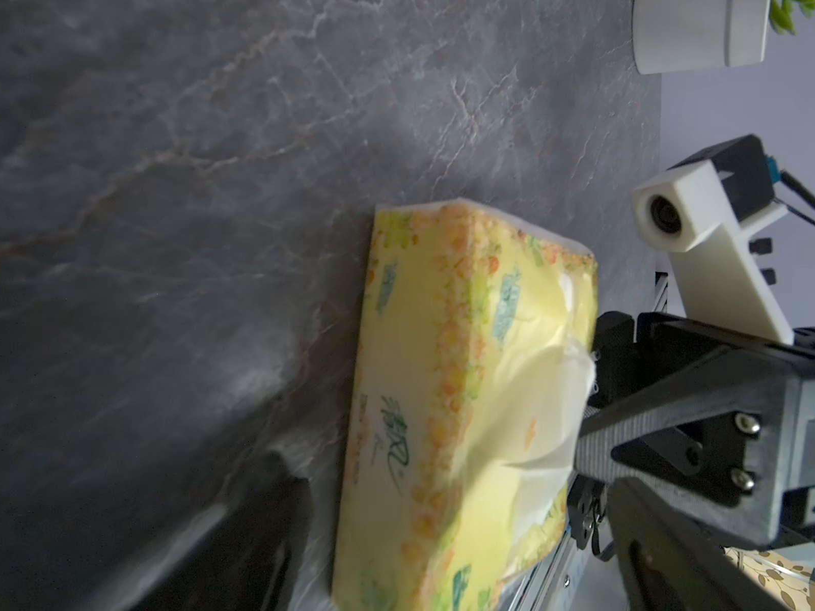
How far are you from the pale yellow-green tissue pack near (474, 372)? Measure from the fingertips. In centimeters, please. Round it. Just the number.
4
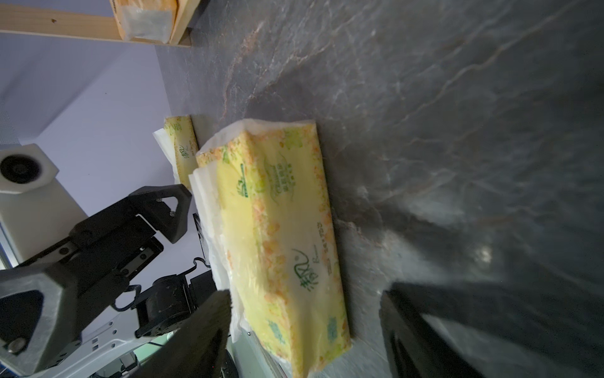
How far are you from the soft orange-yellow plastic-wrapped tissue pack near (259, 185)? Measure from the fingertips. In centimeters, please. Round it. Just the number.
5
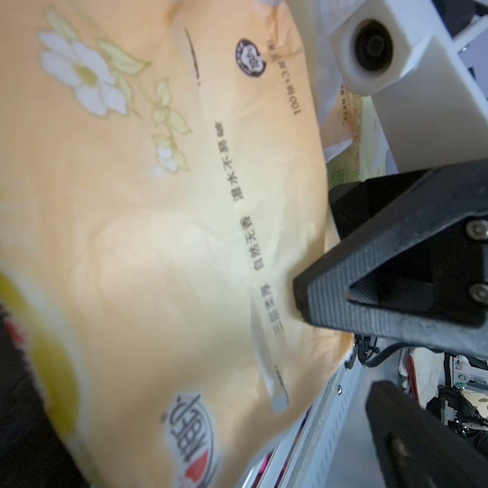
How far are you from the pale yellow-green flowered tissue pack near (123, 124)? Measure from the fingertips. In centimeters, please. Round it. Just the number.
9
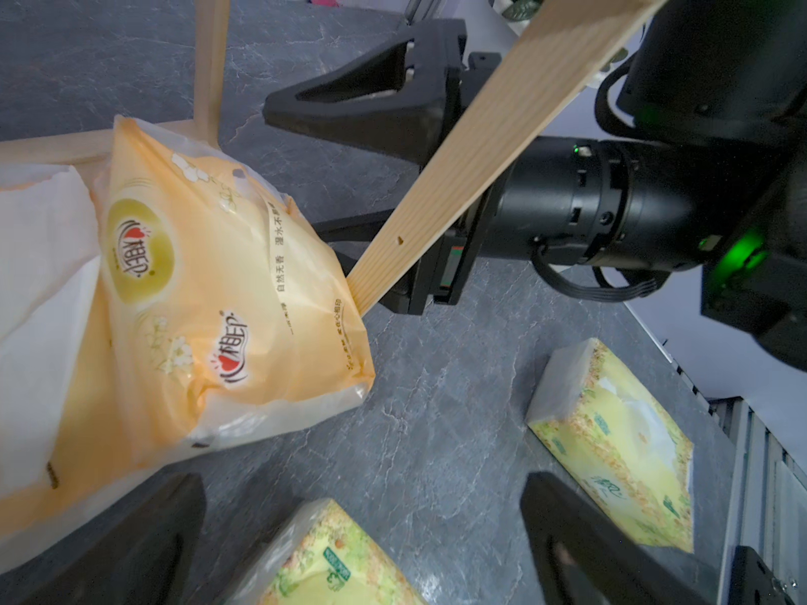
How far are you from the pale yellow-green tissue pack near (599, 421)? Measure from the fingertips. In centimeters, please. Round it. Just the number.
24
